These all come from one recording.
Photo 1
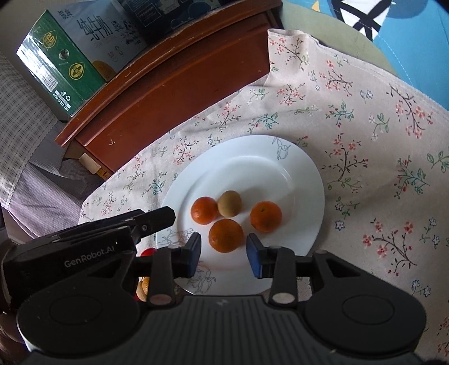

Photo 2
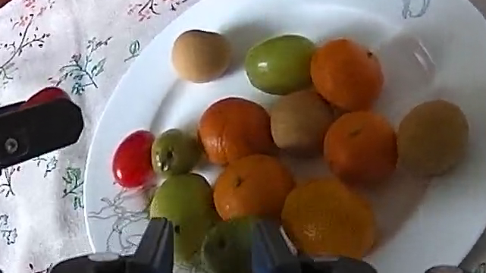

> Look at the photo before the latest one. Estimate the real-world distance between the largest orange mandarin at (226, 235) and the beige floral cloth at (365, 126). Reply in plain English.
The Euclidean distance from the largest orange mandarin at (226, 235) to the beige floral cloth at (365, 126) measures 0.208 meters.
